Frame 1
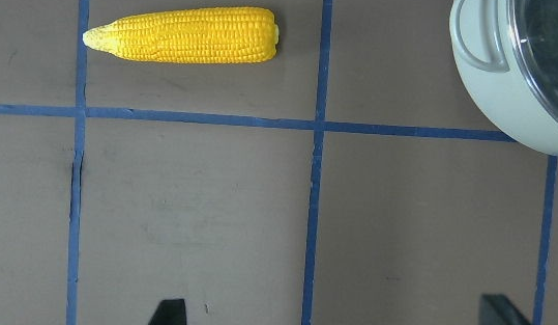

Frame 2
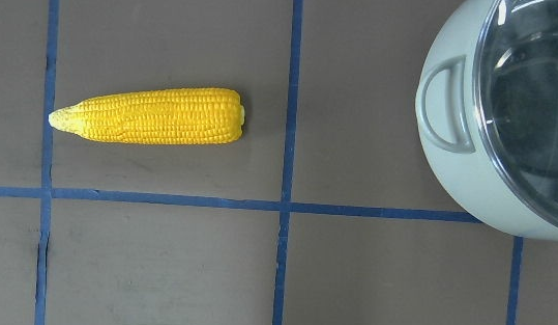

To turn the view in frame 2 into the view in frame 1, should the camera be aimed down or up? down
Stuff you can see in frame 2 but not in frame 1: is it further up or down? up
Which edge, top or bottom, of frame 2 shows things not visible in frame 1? top
